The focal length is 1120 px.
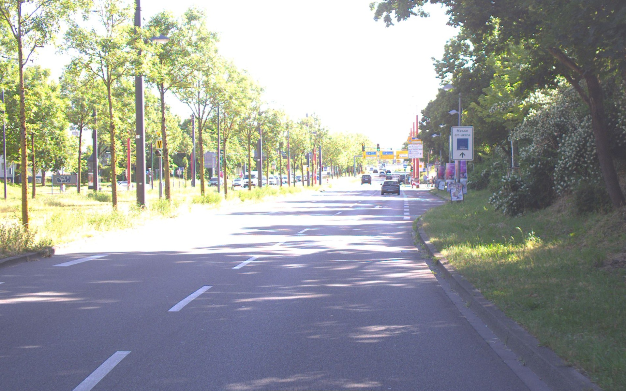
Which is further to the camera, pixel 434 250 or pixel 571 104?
pixel 571 104

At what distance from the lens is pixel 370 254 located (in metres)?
22.4

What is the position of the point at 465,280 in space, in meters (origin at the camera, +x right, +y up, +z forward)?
(2.13, -1.22, 15.40)

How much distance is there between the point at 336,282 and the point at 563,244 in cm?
604

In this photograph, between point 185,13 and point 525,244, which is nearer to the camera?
point 525,244

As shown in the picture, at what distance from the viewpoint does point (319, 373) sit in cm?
886

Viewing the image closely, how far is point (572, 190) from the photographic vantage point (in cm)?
3010

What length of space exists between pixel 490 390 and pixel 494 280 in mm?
6785

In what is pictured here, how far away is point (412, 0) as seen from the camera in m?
24.0

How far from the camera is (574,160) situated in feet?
99.0

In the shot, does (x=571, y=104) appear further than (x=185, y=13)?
No

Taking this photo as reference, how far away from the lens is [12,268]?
18.3 metres

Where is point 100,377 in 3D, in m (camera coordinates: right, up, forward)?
(-1.62, -1.43, 8.62)

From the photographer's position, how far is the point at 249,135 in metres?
73.7

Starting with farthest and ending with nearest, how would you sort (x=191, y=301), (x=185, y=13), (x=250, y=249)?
(x=185, y=13), (x=250, y=249), (x=191, y=301)

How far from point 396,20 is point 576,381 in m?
19.0

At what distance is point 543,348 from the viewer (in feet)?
30.5

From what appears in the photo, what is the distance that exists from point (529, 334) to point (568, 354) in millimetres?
1427

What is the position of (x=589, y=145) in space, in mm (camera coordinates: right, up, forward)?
(7334, 1211, 29375)

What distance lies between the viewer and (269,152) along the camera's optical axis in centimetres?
7758

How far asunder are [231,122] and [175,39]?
24.6 meters

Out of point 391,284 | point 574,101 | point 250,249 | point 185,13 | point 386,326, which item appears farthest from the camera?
point 185,13

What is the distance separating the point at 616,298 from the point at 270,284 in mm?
5873
